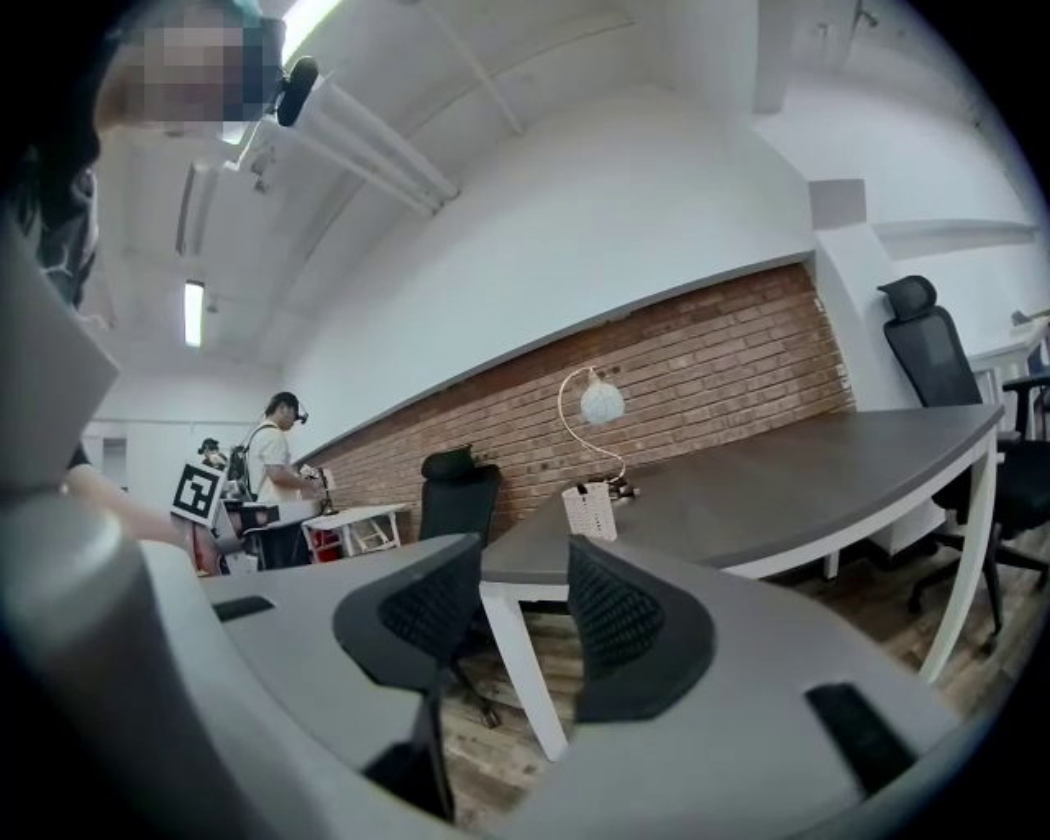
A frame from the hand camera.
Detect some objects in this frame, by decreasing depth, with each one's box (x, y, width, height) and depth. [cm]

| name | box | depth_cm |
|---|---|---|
| black office chair | [420, 445, 82, 283] | 125.7 |
| white table | [302, 504, 107, 59] | 122.4 |
| white round lamp | [558, 368, 67, 111] | 70.8 |
| white plastic basket | [563, 482, 54, 58] | 41.0 |

